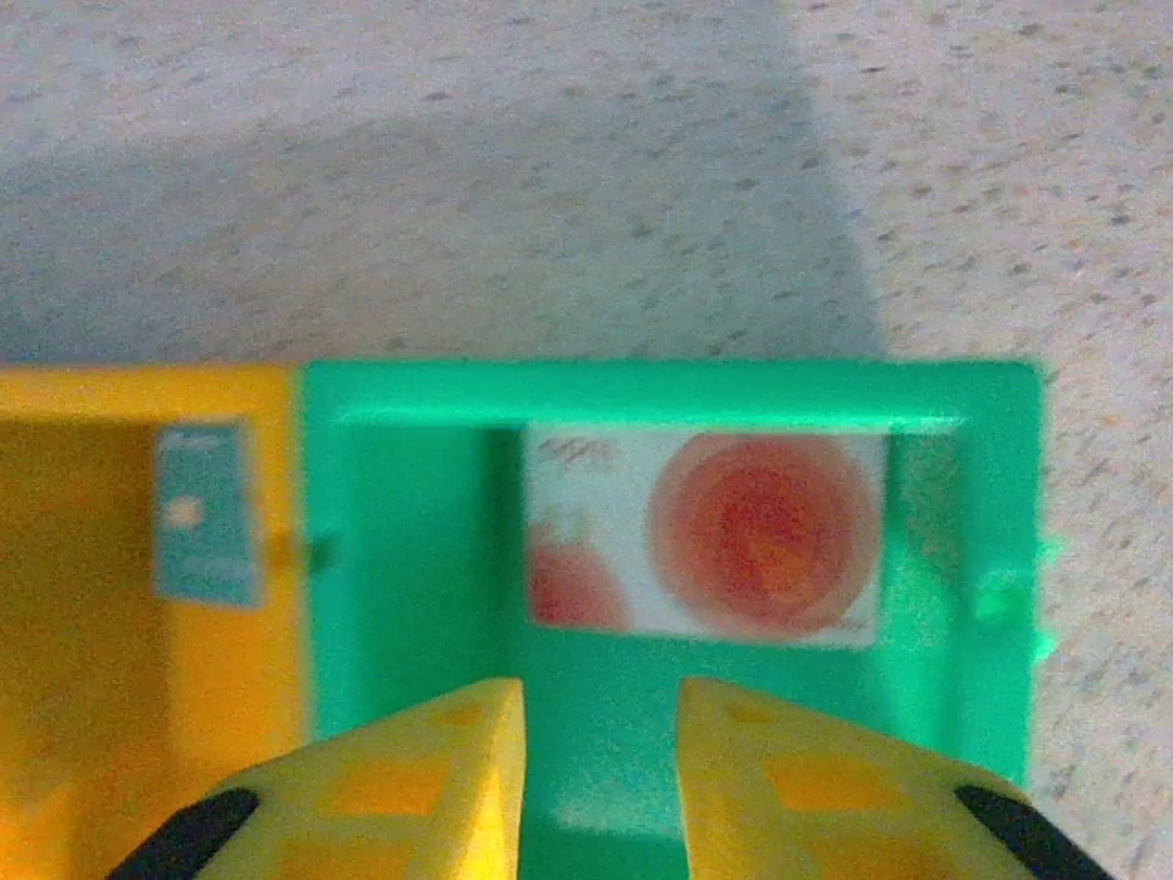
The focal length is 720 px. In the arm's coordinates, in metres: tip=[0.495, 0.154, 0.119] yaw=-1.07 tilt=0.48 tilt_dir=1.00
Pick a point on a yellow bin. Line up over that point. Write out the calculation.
Yellow bin: at (140, 697)
Going straight down, the gripper lands at: (685, 572)
Offset right in the picture ~ -0.172 m
Offset up in the picture ~ -0.047 m
Picture right, in the arm's axes = (cos(yaw), sin(yaw)) = (cos(-1.07), sin(-1.07)) = (0.480, -0.877)
Picture up, in the arm's axes = (-sin(yaw), cos(yaw)) = (0.877, 0.480)
Move = offset right * picture right + offset up * picture up = -0.172 * (0.480, -0.877) + (-0.047) * (0.877, 0.480) = (-0.124, 0.128) m
Target = tip + move = (0.495, 0.154) + (-0.124, 0.128) = (0.371, 0.282) m
Distance to move = sqrt((-0.124)**2 + 0.128**2) = 0.178 m
Already lined up (within 0.02 m)? 0.178 >= 0.02, so no
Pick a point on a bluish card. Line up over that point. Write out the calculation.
Bluish card: at (206, 541)
Going straight down, the gripper lands at: (685, 572)
Offset right in the picture ~ -0.145 m
Offset up in the picture ~ 0.003 m
Picture right, in the arm's axes = (cos(yaw), sin(yaw)) = (cos(-1.07), sin(-1.07)) = (0.480, -0.877)
Picture up, in the arm's axes = (-sin(yaw), cos(yaw)) = (0.877, 0.480)
Move = offset right * picture right + offset up * picture up = -0.145 * (0.480, -0.877) + 0.003 * (0.877, 0.480) = (-0.067, 0.129) m
Target = tip + move = (0.495, 0.154) + (-0.067, 0.129) = (0.428, 0.283) m
Distance to move = sqrt((-0.067)**2 + 0.129**2) = 0.145 m
Already lined up (within 0.02 m)? 0.145 >= 0.02, so no
